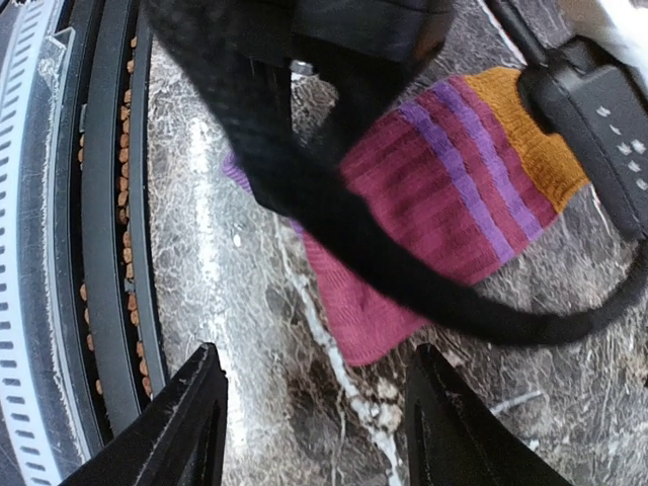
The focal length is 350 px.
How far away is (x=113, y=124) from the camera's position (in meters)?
0.154

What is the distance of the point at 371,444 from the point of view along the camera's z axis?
0.457ft

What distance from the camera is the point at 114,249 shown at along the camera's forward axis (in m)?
0.148

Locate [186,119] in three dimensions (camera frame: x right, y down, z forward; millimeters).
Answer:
(-62, -60, 154)

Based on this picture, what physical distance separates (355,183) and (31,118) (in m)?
0.193

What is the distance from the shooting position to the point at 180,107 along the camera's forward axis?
0.155 meters

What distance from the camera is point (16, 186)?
14.7 centimetres

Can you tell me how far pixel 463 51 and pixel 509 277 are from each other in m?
0.123

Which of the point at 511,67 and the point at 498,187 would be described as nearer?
the point at 498,187

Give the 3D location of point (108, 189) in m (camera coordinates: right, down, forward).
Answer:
(-0.102, -0.027, 0.150)

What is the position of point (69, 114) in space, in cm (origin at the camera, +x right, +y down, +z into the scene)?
(-13.8, -7.3, 15.3)

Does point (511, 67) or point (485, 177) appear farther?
point (511, 67)

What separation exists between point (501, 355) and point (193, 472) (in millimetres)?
141

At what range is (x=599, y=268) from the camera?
0.147m

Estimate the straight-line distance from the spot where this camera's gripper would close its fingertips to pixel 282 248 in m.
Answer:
0.074

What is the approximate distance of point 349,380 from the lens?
5.61 inches

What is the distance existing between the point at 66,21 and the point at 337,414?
29.1 centimetres

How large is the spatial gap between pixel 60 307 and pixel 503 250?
21.3cm

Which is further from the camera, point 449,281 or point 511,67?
point 511,67

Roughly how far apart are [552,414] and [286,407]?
0.461 feet

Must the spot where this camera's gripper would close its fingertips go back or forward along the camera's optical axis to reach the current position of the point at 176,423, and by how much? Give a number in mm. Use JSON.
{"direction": "back", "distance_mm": 30}

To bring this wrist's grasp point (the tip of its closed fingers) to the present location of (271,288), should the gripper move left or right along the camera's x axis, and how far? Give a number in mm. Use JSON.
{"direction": "left", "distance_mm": 19}

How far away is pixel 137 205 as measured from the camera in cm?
15.0

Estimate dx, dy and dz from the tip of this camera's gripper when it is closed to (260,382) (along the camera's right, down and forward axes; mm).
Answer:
(-24, 30, 62)

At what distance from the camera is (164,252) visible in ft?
0.484
